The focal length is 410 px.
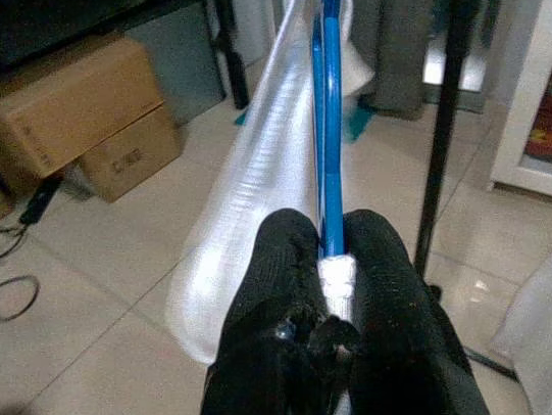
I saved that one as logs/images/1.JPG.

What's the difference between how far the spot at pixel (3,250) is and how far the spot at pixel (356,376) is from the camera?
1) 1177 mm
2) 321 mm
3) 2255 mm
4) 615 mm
1) 1177 mm

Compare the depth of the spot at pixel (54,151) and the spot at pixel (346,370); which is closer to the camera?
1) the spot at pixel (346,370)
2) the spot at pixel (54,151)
1) the spot at pixel (346,370)

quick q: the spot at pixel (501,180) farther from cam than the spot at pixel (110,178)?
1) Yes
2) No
2) No

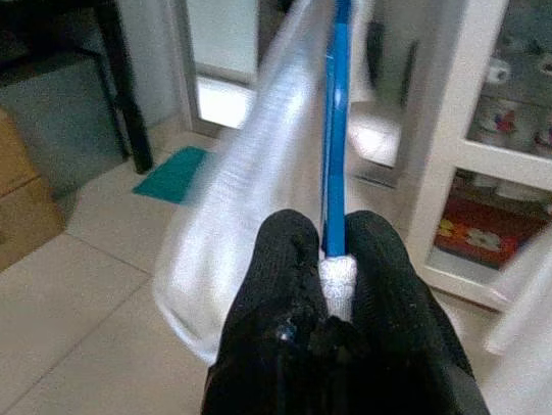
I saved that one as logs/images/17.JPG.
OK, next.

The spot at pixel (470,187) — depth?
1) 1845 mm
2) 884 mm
2) 884 mm

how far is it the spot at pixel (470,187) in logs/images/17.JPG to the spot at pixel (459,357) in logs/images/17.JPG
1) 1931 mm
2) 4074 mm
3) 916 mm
3) 916 mm

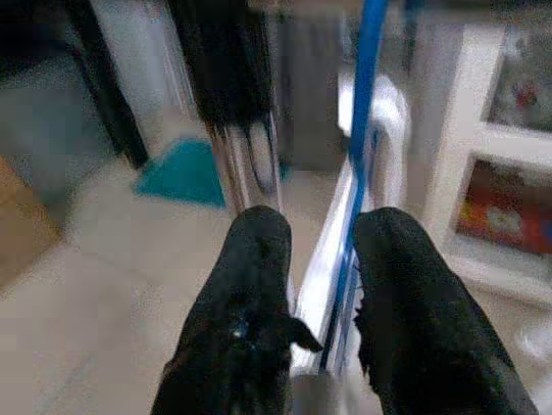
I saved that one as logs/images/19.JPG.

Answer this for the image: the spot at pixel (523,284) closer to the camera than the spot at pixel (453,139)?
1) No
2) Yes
1) No

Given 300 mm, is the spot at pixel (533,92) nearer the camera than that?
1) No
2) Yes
1) No

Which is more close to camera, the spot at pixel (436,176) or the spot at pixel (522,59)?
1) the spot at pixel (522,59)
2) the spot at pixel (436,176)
1) the spot at pixel (522,59)

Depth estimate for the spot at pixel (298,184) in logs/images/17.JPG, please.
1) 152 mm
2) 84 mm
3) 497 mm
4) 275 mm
1) 152 mm

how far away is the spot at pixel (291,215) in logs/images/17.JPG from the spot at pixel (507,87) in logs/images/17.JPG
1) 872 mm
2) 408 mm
1) 872 mm

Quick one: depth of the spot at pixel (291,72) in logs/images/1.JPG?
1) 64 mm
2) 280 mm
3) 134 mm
3) 134 mm

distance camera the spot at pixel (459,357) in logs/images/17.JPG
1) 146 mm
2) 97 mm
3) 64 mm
3) 64 mm

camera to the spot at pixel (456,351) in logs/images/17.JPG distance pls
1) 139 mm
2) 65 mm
2) 65 mm

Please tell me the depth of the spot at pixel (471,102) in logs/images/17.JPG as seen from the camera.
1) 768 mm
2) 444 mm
1) 768 mm

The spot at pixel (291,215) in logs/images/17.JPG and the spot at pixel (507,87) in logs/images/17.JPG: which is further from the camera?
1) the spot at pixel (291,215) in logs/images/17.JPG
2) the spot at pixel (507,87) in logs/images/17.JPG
2) the spot at pixel (507,87) in logs/images/17.JPG

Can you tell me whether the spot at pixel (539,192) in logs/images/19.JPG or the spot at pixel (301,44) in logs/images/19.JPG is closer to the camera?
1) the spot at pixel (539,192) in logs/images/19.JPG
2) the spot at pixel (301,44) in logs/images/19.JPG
1) the spot at pixel (539,192) in logs/images/19.JPG

